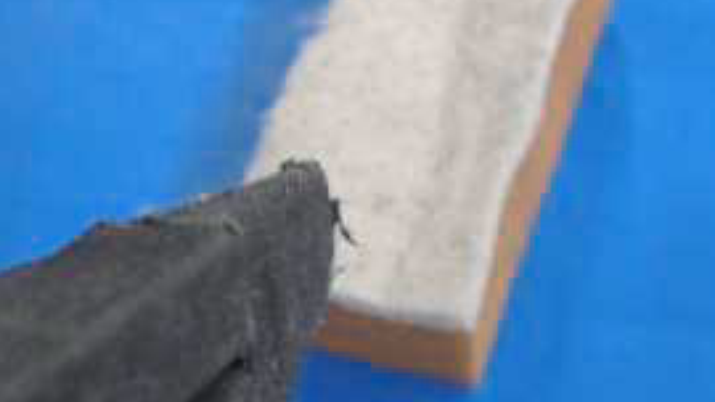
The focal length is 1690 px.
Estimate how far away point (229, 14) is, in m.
0.390
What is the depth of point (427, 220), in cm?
33.0
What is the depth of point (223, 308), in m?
0.134
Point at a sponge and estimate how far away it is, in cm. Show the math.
Location: (432, 85)
Edge pixels: (290, 75), (555, 167)
Size in the image = √((555 - 290)² + (167 - 75)²) = 281 px
Real size ≈ 6.0 cm
Distance from the camera = focal length · real size / size in the image = 1690 · 6.0 / 281 = 36.1 cm
